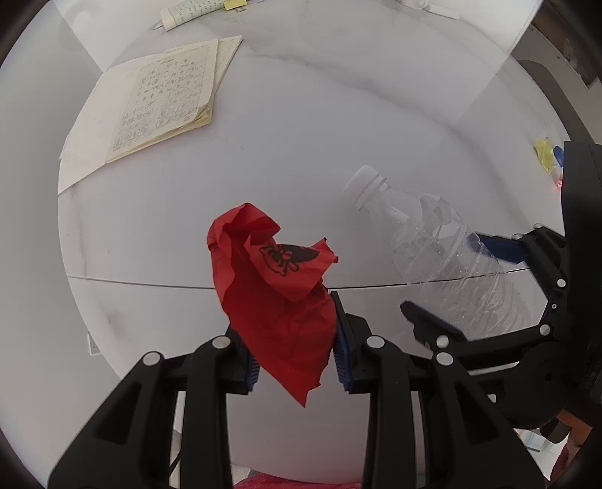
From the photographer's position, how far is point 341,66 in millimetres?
223

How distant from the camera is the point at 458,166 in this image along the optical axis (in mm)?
195

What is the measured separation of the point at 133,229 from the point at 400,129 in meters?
0.289

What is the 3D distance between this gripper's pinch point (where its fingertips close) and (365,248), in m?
0.081

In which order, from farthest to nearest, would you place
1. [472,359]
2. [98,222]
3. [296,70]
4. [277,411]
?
[296,70] > [98,222] > [277,411] > [472,359]

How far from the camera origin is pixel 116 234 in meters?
0.185

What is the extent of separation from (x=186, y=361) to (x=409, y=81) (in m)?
0.354

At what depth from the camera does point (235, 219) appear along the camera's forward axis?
0.286 feet

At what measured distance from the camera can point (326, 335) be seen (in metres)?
0.089

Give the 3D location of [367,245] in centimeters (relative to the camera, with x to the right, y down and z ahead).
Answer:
(5.7, 0.0, 18.1)

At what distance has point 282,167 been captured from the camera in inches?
7.66

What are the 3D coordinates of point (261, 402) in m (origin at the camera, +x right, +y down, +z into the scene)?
(-0.029, 0.131, 0.159)

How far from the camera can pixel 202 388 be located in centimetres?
5.5

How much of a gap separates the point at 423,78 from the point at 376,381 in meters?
0.353

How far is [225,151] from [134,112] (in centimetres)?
16.2

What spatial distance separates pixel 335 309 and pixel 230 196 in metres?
0.137

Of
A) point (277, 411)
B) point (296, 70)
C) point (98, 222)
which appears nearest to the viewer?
point (277, 411)

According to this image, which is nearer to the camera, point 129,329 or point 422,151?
point 129,329

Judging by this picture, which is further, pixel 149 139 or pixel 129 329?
pixel 149 139

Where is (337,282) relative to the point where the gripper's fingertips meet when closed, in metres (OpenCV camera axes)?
(0.032, -0.006, 0.045)

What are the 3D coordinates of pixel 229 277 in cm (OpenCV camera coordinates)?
(-2.3, 1.1, 7.7)

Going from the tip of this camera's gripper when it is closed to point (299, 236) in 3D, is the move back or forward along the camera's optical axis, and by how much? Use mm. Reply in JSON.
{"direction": "forward", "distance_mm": 52}

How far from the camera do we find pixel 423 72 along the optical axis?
22.7cm

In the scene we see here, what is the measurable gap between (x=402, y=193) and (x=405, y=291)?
0.284 ft

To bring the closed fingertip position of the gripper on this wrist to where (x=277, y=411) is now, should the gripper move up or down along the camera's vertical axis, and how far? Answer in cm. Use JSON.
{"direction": "down", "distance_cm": 10.5}

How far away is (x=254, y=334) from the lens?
0.077 m

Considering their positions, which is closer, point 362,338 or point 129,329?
point 362,338
